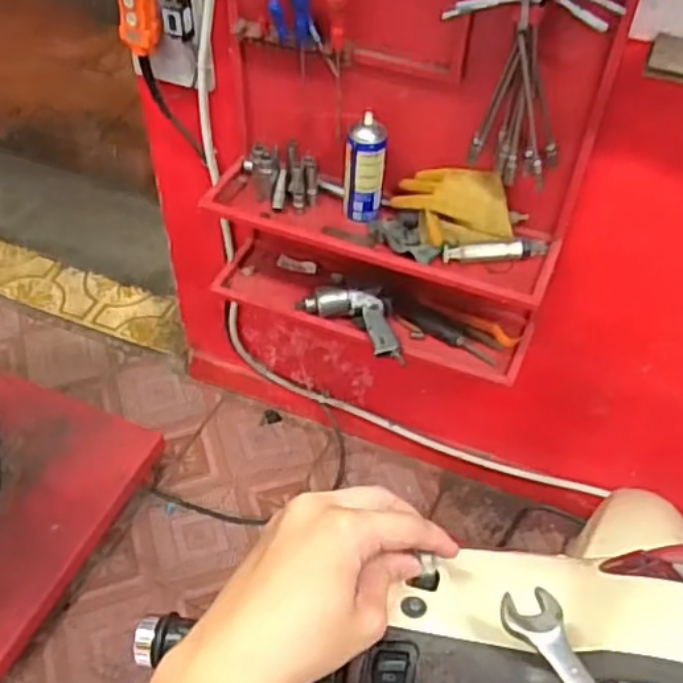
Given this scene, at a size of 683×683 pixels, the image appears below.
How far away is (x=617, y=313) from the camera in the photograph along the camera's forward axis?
4.593 feet

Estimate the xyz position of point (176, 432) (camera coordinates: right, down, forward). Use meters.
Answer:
(-0.394, 0.219, 1.823)

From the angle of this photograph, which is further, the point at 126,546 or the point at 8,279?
the point at 8,279

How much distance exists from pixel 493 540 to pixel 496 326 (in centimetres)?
56.2

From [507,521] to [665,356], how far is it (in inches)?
21.69

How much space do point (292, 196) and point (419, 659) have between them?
3.333 ft

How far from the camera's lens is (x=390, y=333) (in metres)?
1.352

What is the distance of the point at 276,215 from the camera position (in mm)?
1320

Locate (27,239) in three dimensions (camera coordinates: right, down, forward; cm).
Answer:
(-90.1, -28.8, 222.3)

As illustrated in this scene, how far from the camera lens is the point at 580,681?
34.6 centimetres

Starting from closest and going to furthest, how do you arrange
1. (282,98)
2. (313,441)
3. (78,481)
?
(282,98), (78,481), (313,441)

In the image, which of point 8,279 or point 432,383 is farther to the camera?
point 8,279

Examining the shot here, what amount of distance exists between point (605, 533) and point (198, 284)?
3.443ft

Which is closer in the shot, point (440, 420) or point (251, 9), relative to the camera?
point (251, 9)

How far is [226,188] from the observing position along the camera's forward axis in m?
1.369

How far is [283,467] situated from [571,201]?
38.01 inches

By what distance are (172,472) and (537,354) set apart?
34.02 inches

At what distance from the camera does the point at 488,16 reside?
109.6 cm

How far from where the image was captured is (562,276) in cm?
143.2

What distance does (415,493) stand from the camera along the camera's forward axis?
1.772 metres

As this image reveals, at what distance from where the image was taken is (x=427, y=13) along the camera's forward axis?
1103 millimetres

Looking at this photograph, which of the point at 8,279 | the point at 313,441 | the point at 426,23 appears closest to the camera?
the point at 426,23

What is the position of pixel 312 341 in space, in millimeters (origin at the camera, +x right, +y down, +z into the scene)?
(-65, 2, 1710)
